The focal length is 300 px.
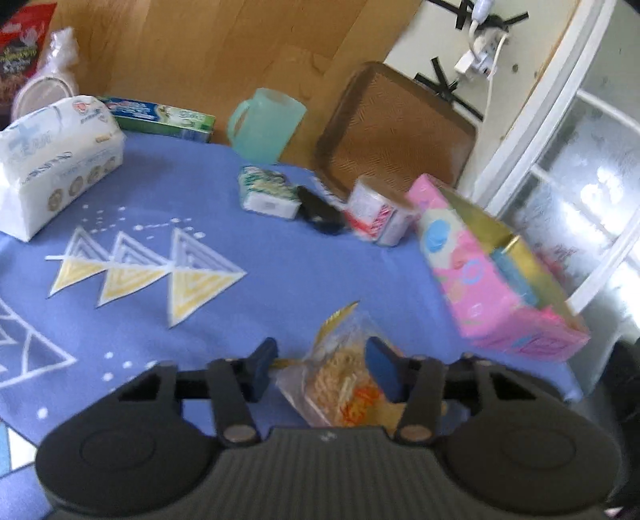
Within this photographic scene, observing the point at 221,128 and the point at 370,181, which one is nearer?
the point at 370,181

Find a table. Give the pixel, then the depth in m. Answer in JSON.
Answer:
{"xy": [299, 280], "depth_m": 0.232}

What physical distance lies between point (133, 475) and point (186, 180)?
0.28 m

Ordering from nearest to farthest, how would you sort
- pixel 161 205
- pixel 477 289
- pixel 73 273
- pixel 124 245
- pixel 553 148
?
1. pixel 73 273
2. pixel 124 245
3. pixel 161 205
4. pixel 477 289
5. pixel 553 148

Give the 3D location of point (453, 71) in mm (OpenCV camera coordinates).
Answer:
(253, -408, 457)

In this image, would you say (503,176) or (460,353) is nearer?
(460,353)

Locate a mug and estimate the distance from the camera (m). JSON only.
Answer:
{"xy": [263, 120], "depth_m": 0.356}

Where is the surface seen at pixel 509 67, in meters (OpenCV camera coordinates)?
(0.423, -0.478, 0.468)

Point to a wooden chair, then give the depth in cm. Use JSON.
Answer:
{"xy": [396, 131], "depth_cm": 49.8}

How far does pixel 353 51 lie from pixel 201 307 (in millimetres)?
469

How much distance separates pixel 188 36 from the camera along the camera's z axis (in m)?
0.30

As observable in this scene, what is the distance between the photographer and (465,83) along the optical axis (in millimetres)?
482

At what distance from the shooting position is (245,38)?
1.096 feet

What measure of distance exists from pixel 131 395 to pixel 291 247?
7.90 inches

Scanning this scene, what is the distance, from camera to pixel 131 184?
223mm

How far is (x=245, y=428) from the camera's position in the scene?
0.06m

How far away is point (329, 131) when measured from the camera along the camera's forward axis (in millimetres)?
468

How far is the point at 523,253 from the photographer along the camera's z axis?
1.739 feet

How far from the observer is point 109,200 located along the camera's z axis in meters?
0.19

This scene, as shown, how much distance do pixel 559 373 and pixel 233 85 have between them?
0.68 meters
